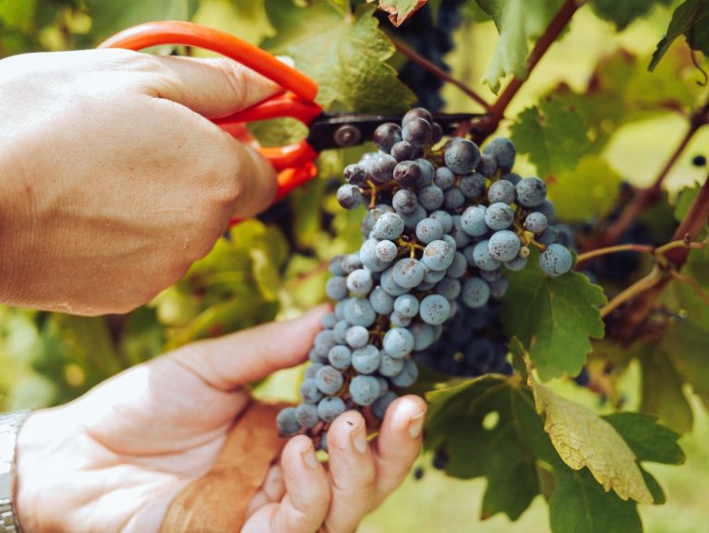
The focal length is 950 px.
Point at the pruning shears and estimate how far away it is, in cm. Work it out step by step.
Position in the image: (279, 103)
Edge pixels: (126, 29), (450, 131)
Size in pixels = sqrt((450 - 126)**2 + (131 - 29)**2) = 340 px
Real size ~ 14.5 cm
Distance = focal length * real size / size in pixels = 950 * 14.5 / 340 = 40.5 cm
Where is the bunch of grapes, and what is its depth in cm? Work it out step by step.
Position in the image: (422, 269)
Edge pixels: (322, 446), (499, 139)
Size in pixels = sqrt((499 - 322)**2 + (446 - 139)**2) = 354 px
Real size ~ 14.2 cm
Distance = focal length * real size / size in pixels = 950 * 14.2 / 354 = 38.1 cm
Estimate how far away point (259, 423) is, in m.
0.47
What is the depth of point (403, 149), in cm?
37.1
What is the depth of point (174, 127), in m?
0.37
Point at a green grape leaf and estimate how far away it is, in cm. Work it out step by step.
Position in the image: (488, 440)
Edge pixels: (461, 384), (523, 510)
Size in pixels = sqrt((523 - 461)**2 + (510 - 384)**2) = 140 px
Real size ~ 6.7 cm
Distance = focal length * real size / size in pixels = 950 * 6.7 / 140 = 45.5 cm
